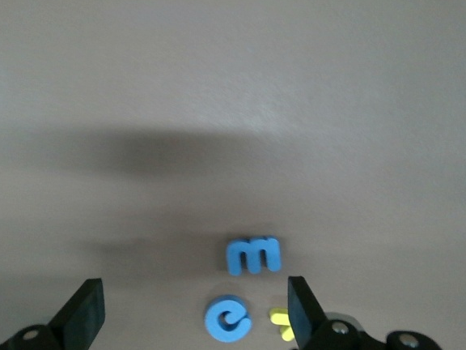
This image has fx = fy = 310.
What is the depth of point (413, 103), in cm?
21.2
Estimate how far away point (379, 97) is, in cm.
21.2
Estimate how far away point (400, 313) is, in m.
0.228
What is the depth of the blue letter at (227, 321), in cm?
22.4
